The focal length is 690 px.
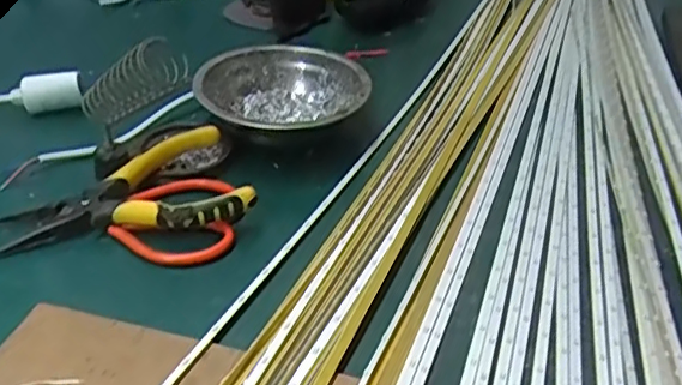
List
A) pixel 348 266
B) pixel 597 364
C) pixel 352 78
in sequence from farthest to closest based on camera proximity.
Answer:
pixel 352 78
pixel 348 266
pixel 597 364

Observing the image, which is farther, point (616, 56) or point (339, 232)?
point (616, 56)

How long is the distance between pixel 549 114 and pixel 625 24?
15.7 centimetres

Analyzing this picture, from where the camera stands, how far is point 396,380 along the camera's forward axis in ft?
1.110

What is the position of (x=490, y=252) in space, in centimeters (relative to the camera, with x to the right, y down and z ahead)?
(9.0, 3.6, 41.4)

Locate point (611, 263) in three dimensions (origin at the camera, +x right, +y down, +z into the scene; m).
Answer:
(0.157, 0.041, 0.399)

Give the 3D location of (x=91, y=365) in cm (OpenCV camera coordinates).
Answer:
(-12.3, 8.5, 34.1)

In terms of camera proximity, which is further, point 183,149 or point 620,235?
point 183,149

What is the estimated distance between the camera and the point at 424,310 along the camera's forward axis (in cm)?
37.5

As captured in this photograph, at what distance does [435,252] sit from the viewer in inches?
16.25

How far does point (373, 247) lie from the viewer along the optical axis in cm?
40.9

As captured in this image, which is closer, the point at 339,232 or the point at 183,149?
the point at 339,232

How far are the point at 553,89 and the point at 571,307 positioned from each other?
0.801 feet

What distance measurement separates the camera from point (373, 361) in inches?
13.60

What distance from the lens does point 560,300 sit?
0.384 metres

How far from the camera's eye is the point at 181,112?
1.621 ft

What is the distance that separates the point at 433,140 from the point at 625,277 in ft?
0.557

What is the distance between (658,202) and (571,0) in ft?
1.150

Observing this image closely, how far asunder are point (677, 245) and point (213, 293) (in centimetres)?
27.0

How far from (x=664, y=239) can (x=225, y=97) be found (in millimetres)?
320

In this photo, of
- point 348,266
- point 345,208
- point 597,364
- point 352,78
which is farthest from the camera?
point 352,78

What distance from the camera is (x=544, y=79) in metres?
0.586

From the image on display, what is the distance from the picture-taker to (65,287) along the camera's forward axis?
0.388m
